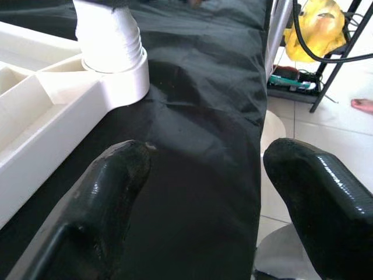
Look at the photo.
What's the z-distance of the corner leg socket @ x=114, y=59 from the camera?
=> 199 millimeters
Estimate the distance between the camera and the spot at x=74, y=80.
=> 209 millimeters
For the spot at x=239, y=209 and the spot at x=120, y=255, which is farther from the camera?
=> the spot at x=239, y=209
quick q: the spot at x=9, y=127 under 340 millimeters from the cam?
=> yep
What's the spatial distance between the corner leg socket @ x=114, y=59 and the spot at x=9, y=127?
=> 102 millimeters
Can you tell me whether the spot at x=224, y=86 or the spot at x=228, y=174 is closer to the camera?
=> the spot at x=228, y=174
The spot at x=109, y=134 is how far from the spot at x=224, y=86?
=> 133 millimeters
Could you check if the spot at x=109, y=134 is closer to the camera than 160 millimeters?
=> nope
